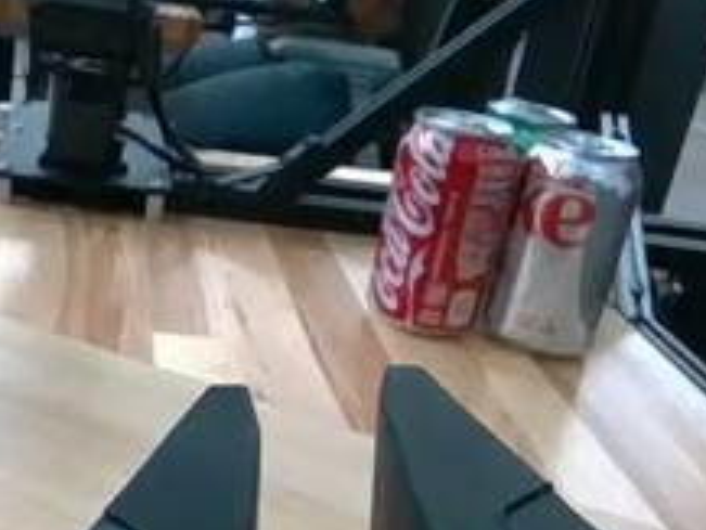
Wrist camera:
Question: Quick one: depth of pixel column 476, row 304, in cm? A rough figure will do. Digits only.
Answer: 64

Question: Give me the depth of pixel column 437, row 147. Use cm. A rough figure will do. Digits only.
Answer: 61

Question: Pixel column 564, row 121 is less than 40 centimeters from camera, true? Yes or no?
Answer: no

Question: What's the distance to pixel column 505, row 307 from the camera position, in cm? A rough figure will do. Digits only.
Answer: 64

